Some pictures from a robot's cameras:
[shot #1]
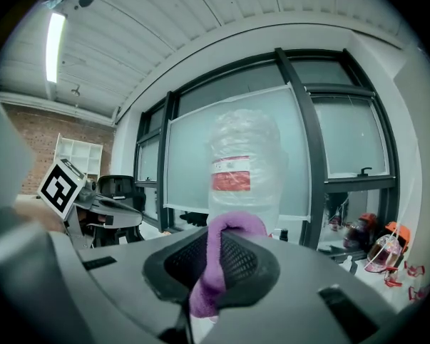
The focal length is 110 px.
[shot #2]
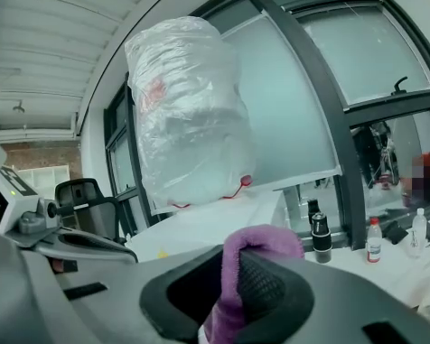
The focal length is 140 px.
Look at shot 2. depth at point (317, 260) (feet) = 1.6
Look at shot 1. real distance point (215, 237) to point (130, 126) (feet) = 8.4
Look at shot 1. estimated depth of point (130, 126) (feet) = 5.7
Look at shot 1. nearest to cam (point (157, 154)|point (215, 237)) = point (215, 237)
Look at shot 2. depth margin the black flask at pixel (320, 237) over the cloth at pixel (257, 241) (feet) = 1.2
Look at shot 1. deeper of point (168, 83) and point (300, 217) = point (168, 83)
